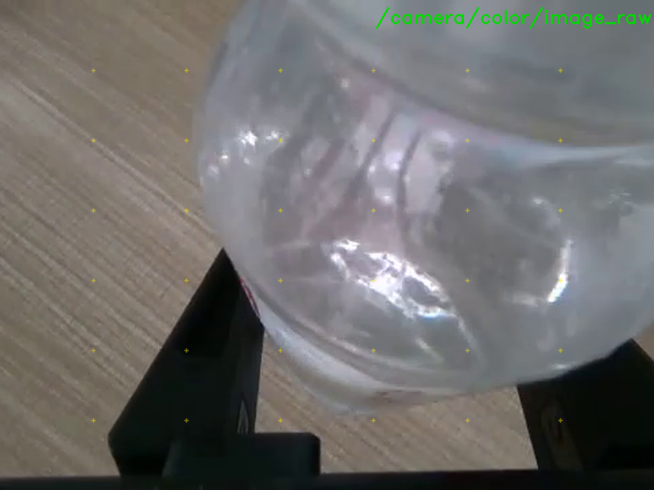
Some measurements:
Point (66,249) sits 0.200 m from the camera.
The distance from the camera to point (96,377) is 0.182 m.
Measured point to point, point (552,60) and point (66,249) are 0.266 m apart.
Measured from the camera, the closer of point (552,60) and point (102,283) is point (102,283).
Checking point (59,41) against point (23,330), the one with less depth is point (23,330).
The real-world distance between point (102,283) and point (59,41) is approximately 0.143 m.
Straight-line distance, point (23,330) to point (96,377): 0.038 m.
